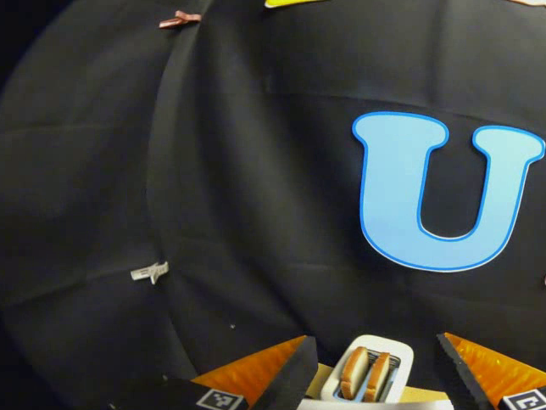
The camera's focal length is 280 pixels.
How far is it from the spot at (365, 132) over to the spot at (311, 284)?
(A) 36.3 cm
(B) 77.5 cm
A
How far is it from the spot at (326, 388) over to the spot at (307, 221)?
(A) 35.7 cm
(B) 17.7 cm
A
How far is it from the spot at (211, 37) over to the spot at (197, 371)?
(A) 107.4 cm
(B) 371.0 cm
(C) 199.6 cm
A
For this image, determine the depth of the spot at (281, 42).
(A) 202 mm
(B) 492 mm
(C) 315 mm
B
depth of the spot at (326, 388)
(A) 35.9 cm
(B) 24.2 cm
A
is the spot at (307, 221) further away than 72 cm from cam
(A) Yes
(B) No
B
